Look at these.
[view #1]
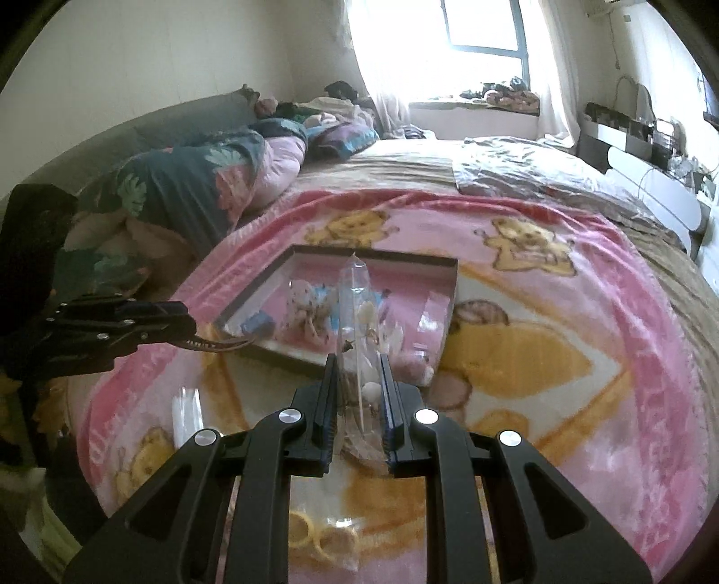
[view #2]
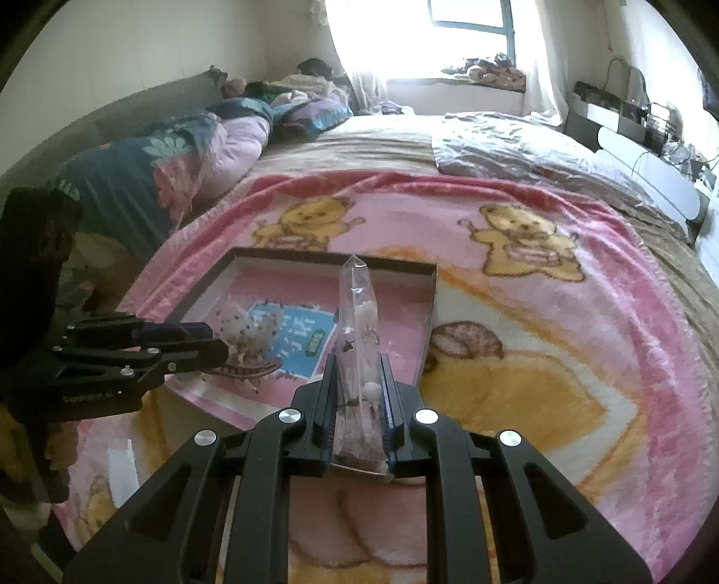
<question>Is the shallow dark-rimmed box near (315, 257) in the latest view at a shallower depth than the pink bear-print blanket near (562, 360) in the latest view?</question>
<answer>no</answer>
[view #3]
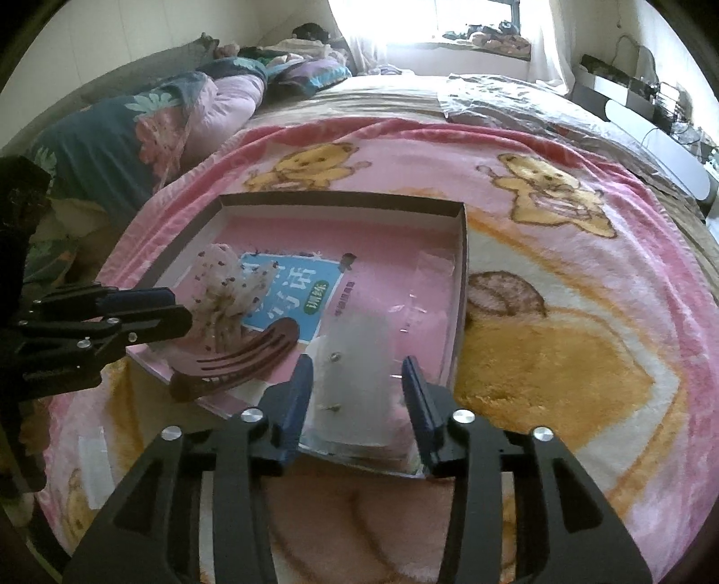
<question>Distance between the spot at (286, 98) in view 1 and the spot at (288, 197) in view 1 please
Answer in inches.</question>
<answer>89.4 in</answer>
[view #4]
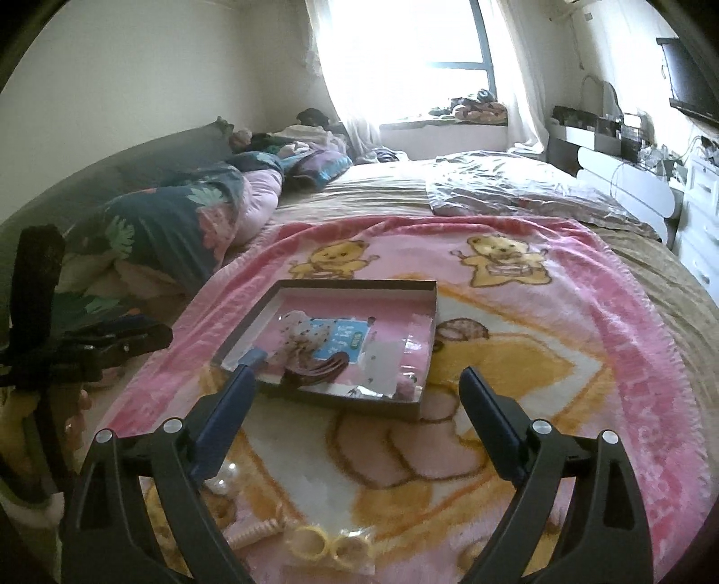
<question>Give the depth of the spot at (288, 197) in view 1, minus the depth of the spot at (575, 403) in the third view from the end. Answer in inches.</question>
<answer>21.6 in</answer>
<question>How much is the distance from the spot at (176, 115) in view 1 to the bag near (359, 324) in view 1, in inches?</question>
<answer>75.3 in</answer>
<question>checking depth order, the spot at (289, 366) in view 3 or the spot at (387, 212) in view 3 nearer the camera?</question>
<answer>the spot at (289, 366) in view 3</answer>
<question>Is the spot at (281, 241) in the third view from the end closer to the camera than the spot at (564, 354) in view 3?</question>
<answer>no</answer>
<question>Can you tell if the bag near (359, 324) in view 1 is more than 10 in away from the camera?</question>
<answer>no</answer>
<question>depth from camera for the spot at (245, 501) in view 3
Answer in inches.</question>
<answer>1.7 in</answer>
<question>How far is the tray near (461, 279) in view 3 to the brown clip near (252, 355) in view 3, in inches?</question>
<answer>6.3 in</answer>
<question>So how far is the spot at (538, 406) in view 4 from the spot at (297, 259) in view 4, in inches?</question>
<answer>23.1 in</answer>
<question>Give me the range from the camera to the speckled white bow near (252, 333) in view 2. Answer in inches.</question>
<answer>10.6 in</answer>
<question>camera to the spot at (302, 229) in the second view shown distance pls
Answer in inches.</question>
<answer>18.2 in</answer>
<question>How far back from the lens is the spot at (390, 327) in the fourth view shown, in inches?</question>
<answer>16.2 in</answer>
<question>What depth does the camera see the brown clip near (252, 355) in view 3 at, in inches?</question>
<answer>7.3 in</answer>
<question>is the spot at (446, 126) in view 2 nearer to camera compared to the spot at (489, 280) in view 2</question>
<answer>no</answer>
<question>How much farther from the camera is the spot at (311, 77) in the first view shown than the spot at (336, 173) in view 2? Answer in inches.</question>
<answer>62.6 in</answer>
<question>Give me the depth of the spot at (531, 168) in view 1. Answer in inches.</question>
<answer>32.7 in</answer>
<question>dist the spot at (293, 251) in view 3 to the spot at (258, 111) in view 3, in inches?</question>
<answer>35.6 in</answer>
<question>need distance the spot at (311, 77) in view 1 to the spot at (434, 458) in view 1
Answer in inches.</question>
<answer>123.7 in</answer>
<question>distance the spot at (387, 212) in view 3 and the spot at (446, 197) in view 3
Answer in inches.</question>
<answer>3.5 in</answer>
